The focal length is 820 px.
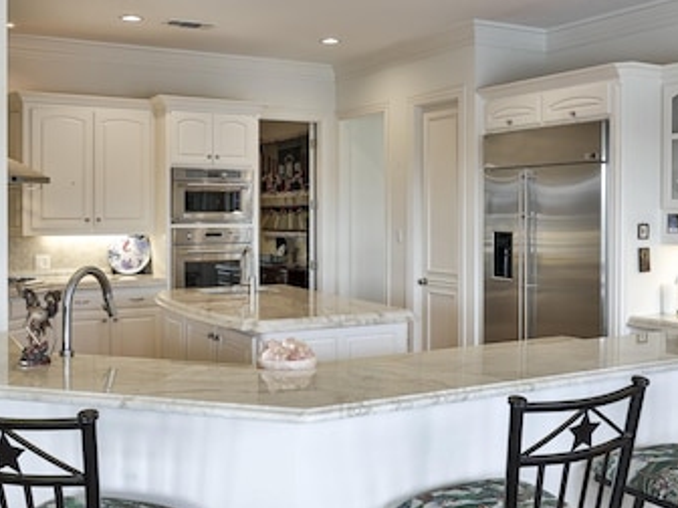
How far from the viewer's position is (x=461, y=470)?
236 centimetres

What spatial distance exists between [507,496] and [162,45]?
5.25 m

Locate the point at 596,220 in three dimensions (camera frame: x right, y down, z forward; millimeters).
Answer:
(1515, -200, 4879)

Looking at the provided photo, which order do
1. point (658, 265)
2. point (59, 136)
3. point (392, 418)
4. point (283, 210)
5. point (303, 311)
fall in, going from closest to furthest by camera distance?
point (392, 418)
point (303, 311)
point (658, 265)
point (59, 136)
point (283, 210)

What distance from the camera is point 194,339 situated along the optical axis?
447cm

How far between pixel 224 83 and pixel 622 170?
3399 mm

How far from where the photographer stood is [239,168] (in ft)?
21.2

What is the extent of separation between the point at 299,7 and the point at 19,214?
101 inches

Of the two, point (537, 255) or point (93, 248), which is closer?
point (537, 255)

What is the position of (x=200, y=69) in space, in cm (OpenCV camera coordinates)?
(-114, -152, 666)

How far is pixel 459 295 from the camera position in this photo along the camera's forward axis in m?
5.92

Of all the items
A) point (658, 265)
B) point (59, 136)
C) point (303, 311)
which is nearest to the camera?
point (303, 311)

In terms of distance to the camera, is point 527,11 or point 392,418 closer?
point 392,418

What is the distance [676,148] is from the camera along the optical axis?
15.7 feet

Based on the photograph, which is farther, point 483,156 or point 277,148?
point 277,148

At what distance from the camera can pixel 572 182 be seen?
16.5ft

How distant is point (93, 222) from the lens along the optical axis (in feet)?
19.9

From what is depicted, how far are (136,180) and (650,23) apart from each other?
3788mm

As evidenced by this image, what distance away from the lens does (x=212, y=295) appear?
4886 mm

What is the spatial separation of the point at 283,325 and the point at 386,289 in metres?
3.04

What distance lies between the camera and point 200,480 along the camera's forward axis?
7.12 ft

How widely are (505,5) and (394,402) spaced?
3.69m

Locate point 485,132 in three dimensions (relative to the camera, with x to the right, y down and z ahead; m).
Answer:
(1.01, -0.84, 5.65)
